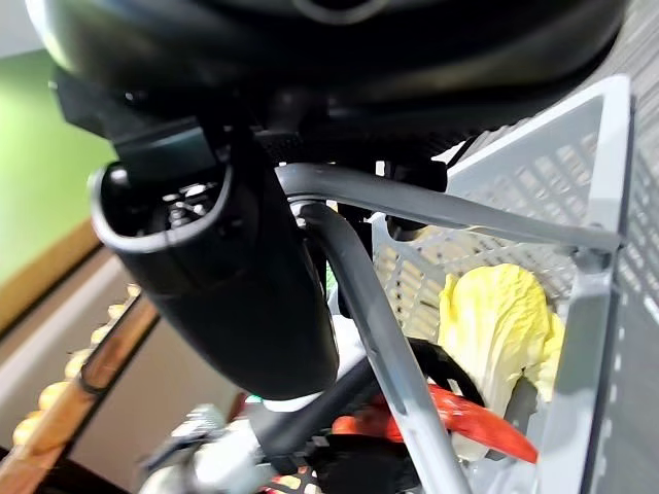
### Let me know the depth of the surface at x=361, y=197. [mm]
about 90 millimetres

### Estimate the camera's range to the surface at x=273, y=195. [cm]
about 5.9 centimetres

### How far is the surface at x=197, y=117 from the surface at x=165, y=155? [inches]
about 0.3 inches

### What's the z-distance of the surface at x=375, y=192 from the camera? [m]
about 0.090 metres

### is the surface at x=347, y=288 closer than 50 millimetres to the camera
no

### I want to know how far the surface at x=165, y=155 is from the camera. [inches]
about 2.1 inches

